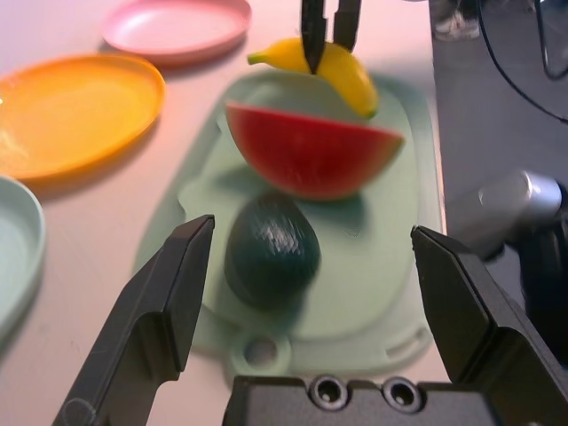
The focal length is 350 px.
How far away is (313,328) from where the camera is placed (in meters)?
0.202

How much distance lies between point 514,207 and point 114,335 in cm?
51.9

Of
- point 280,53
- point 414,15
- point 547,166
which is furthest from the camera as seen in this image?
point 547,166

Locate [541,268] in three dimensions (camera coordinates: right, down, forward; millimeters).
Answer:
(312, 64, 419)

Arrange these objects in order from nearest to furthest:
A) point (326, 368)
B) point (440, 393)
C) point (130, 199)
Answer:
point (440, 393), point (326, 368), point (130, 199)

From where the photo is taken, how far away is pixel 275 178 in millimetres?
249

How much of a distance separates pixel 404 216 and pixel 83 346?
8.78 inches

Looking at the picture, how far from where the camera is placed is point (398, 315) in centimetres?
20.5

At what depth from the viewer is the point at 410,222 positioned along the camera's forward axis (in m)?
0.247

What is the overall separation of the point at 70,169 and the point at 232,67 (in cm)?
21.6

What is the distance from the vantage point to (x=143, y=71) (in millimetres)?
382

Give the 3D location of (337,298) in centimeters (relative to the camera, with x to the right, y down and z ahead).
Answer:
(3.3, 5.1, 21.3)

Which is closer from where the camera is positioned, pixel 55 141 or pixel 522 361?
pixel 522 361

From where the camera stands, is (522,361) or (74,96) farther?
(74,96)

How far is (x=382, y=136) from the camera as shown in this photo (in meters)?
0.206

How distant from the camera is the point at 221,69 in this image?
1.329ft

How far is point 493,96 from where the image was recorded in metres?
1.709

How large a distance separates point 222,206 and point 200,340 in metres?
0.101

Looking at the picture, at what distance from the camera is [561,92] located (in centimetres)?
167.1

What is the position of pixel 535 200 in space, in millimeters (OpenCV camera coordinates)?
(326, -20, 449)

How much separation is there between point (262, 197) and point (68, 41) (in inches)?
16.91

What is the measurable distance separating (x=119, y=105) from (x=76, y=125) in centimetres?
4.6

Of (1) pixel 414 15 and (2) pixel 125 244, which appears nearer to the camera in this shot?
(2) pixel 125 244
